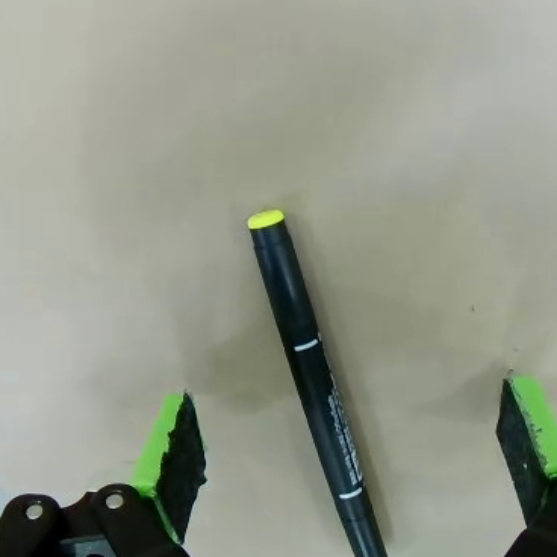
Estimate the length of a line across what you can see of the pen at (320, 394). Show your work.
Physical size: about 1.0 cm
Edges: (301, 400), (337, 389)
Size in pixels = sqrt((337 - 301)^2 + (400 - 389)^2) = 38 px
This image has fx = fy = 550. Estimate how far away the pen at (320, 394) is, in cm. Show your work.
Distance = focal length * physical size / size in pixels = 550 * 1.0 / 38 = 14.5 cm
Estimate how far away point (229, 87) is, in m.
0.13
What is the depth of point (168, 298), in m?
0.15
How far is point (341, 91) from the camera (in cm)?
12.8
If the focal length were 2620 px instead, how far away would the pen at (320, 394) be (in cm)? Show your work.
Distance = focal length * physical size / size in pixels = 2620 * 1.0 / 38 = 68.9 cm
